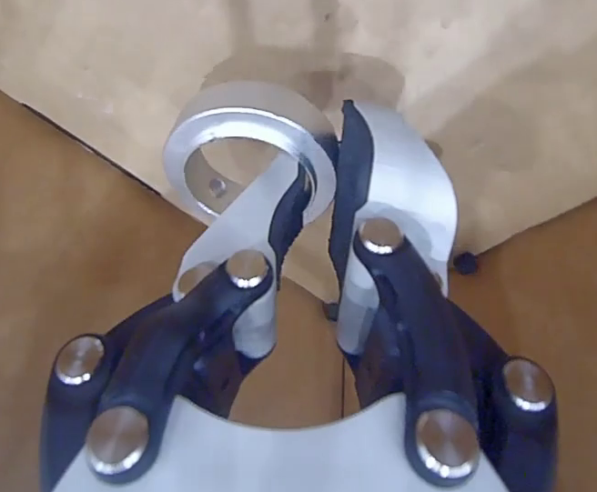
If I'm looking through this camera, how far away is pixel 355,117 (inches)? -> 4.4 in
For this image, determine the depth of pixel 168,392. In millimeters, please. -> 73 mm
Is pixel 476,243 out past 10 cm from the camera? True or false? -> True
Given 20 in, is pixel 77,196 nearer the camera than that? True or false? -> True
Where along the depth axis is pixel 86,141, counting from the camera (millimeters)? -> 165 mm
